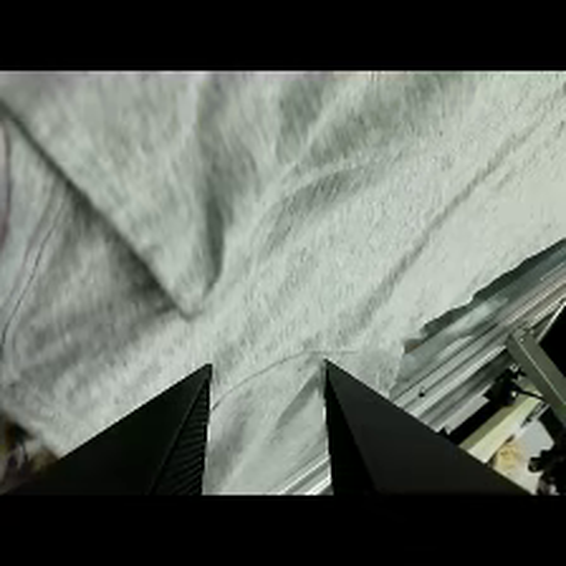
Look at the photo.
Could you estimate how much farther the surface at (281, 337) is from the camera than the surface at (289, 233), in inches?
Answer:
2.2 inches
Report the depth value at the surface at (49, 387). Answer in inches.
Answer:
8.2 inches
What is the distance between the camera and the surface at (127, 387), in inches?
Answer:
9.4 inches
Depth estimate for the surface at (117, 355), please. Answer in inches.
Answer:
8.7 inches
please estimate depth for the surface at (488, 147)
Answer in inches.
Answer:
12.3 inches
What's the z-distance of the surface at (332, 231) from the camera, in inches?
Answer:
10.4 inches
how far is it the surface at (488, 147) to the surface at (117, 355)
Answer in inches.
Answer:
8.5 inches
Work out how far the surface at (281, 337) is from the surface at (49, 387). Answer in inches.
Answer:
4.9 inches
